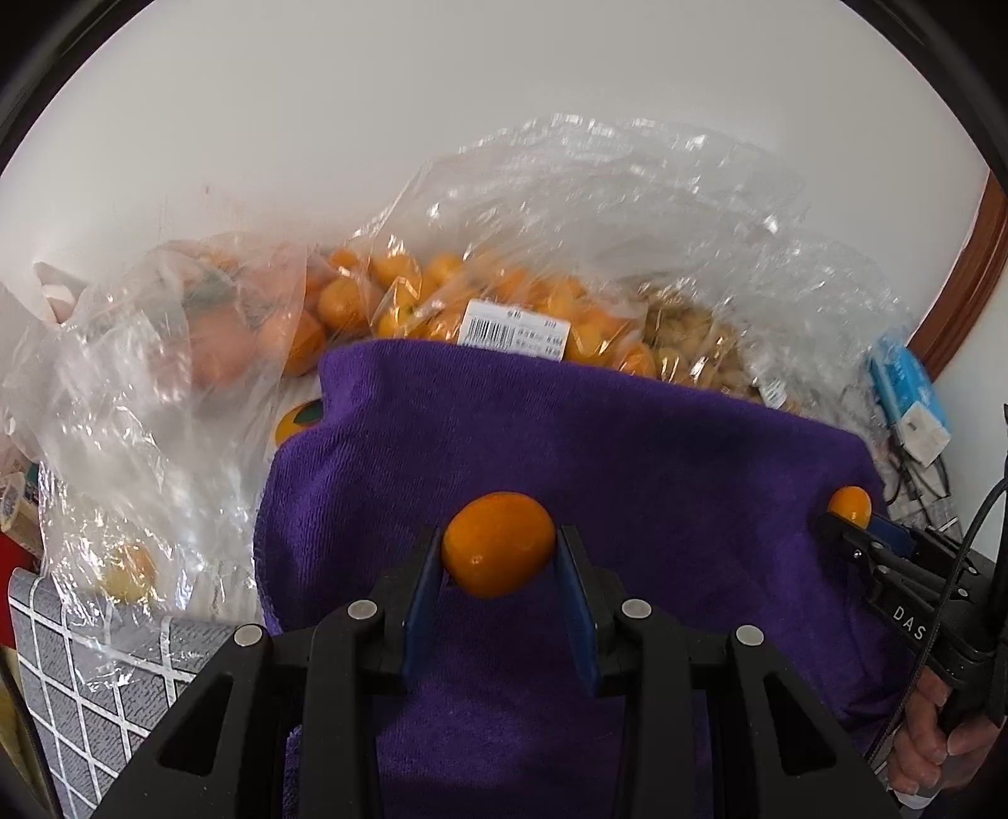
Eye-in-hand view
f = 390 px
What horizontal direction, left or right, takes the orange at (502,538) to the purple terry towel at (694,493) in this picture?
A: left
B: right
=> B
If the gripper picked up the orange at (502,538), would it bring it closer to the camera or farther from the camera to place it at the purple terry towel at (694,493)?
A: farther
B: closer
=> A
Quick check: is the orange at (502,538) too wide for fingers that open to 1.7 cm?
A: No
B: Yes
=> B
